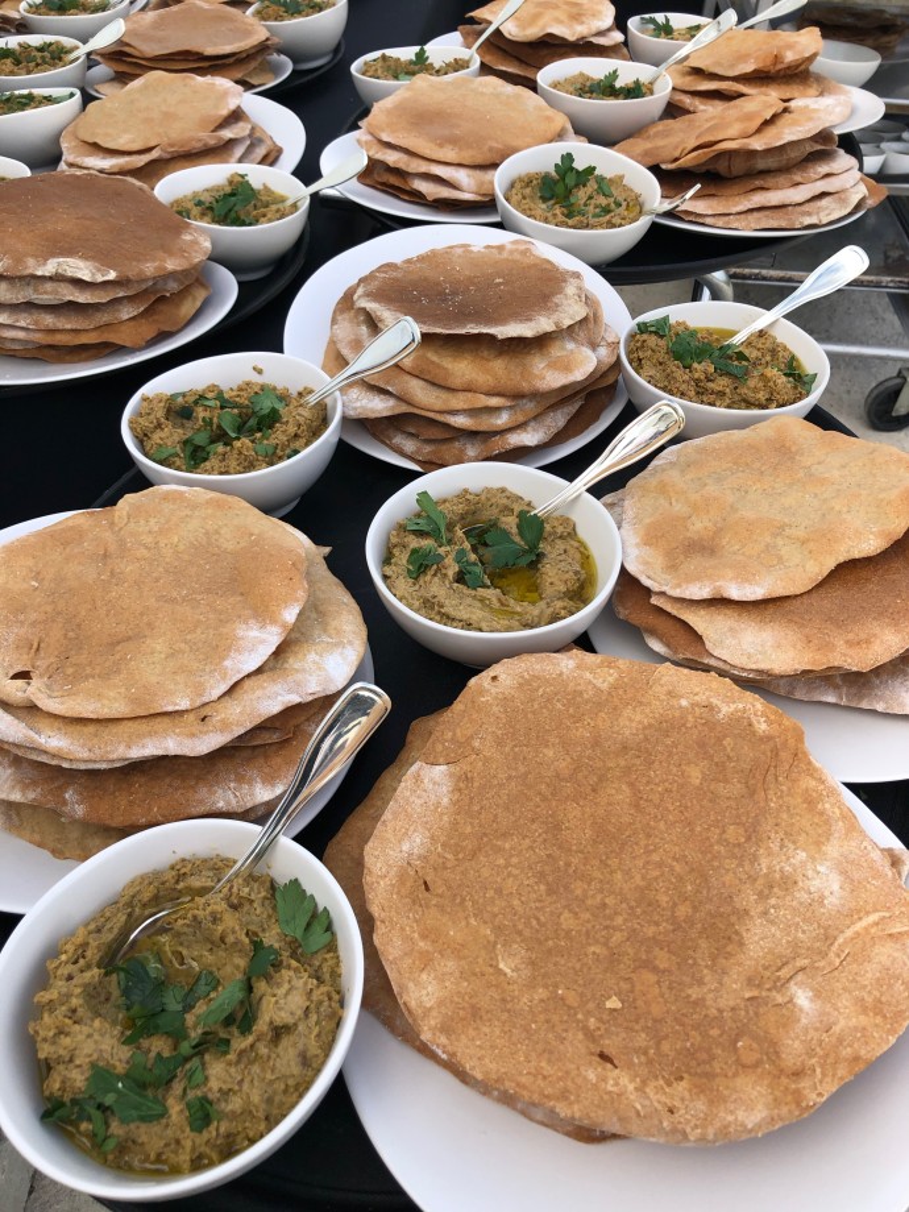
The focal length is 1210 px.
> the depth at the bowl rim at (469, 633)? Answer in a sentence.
I'd estimate 57.3 centimetres.
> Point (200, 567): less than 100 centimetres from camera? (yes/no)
Yes
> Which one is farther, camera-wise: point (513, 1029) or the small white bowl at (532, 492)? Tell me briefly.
Farther: the small white bowl at (532, 492)
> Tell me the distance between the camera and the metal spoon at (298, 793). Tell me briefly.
About 51.2 centimetres from the camera.
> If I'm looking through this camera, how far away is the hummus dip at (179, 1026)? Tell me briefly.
Roughly 45.9 centimetres from the viewpoint.
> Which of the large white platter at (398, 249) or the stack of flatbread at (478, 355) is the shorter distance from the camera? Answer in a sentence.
That's the stack of flatbread.
